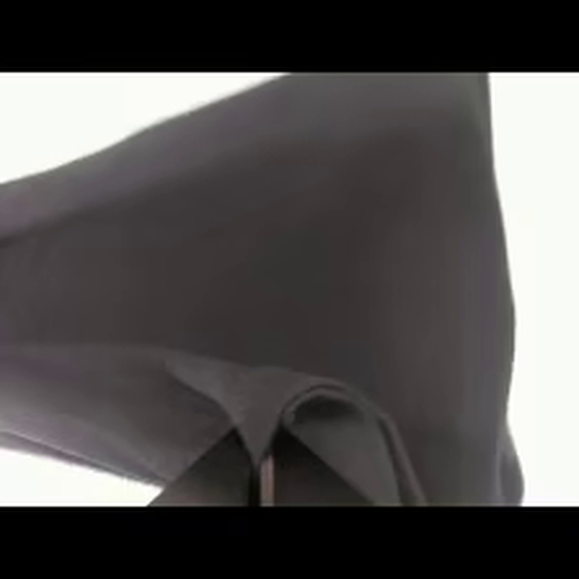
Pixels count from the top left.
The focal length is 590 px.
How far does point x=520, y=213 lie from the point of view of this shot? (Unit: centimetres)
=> 18.9
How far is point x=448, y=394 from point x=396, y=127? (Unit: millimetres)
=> 92
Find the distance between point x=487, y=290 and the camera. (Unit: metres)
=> 0.199
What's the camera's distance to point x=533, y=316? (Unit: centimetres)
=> 19.7
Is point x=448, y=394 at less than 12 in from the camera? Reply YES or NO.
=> YES
